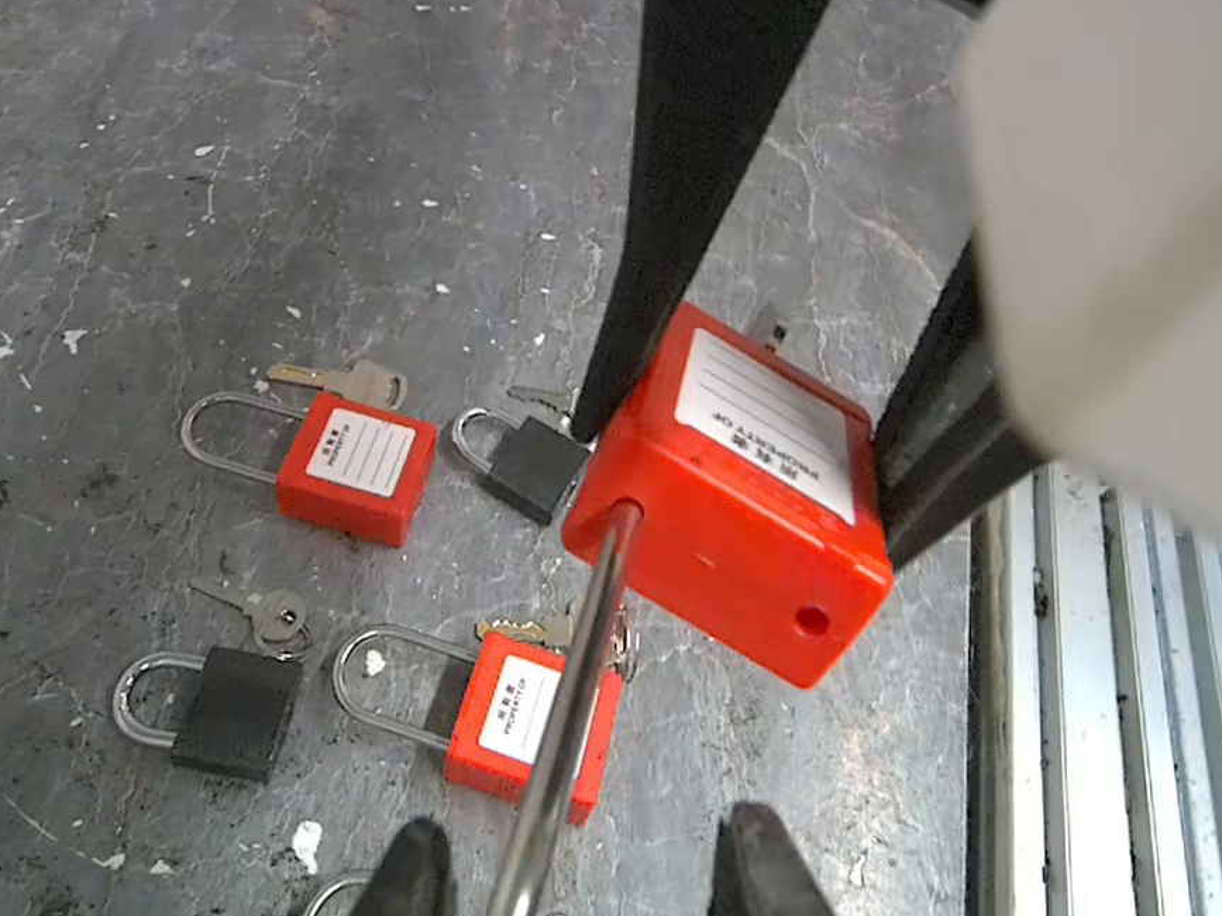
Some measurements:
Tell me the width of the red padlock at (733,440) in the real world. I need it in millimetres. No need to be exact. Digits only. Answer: 38
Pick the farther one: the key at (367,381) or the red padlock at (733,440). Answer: key
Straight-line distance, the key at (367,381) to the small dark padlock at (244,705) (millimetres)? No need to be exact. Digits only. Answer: 126
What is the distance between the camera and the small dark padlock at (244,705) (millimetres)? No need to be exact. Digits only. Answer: 278
